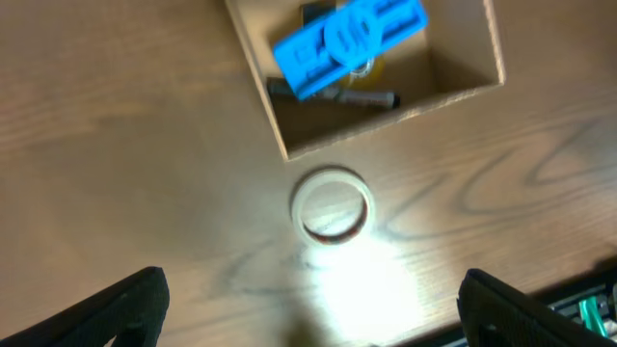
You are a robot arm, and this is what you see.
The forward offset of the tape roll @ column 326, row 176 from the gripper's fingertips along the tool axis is 9.4in.
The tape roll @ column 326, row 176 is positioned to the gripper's right.
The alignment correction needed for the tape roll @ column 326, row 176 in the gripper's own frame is 0.7in right and 3.2in down.
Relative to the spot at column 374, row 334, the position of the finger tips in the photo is higher.
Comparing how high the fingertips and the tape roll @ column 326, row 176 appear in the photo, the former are lower.
